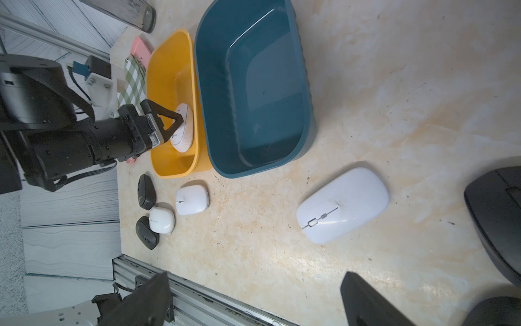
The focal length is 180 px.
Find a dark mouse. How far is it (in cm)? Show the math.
Location: (145, 186)
Opposite edges: (144, 174), (148, 209)
Span in the image = √((148 - 144)² + (209 - 174)²) = 35 px
True span ≈ 9.0 cm
Distance from the camera = focal length × true span / span in the image = 180 × 9.0 / 35 = 46.3 cm
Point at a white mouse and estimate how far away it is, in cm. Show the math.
Location: (351, 199)
Opposite edges: (302, 229), (381, 181)
Span in the image = √((381 - 302)² + (229 - 181)²) = 92 px
True span ≈ 10.8 cm
Distance from the camera = focal length × true span / span in the image = 180 × 10.8 / 92 = 21.1 cm
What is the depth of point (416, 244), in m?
0.19
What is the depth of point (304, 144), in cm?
19.9
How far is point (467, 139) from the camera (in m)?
0.17
